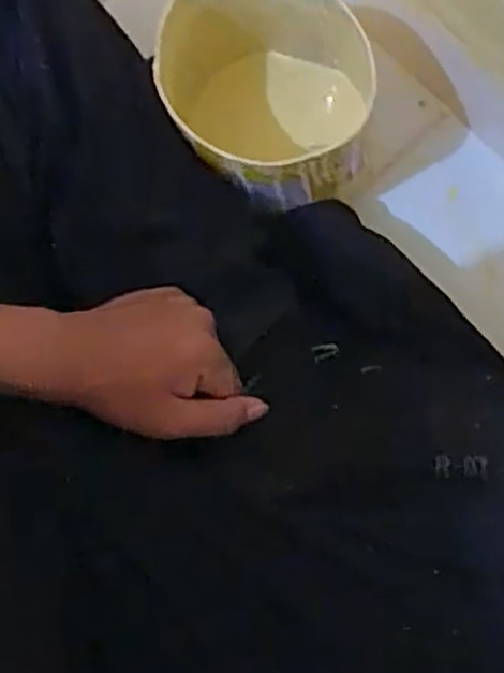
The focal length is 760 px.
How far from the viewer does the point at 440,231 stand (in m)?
0.634

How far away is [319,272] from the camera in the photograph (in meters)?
0.536

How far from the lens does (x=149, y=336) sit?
18.36 inches

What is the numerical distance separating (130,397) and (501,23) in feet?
1.138

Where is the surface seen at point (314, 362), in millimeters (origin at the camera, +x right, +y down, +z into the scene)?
(42, 16, 494)

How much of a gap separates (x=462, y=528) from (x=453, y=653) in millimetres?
70

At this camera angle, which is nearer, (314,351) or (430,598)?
(430,598)

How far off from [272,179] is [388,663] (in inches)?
12.22

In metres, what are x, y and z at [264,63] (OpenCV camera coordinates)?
(0.012, -0.227, 0.625)

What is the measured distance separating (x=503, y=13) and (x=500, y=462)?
298 mm

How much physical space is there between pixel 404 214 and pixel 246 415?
262mm

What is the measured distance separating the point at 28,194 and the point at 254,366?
0.206 m

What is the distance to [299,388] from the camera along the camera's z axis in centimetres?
48.6

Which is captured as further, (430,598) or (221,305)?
(221,305)

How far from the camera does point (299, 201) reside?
56.5cm

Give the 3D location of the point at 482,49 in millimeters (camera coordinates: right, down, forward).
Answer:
(167, -208, 524)

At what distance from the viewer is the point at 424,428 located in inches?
18.36

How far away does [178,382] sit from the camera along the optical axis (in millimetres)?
461

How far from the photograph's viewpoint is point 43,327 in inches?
18.57

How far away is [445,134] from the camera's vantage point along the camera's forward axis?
644mm
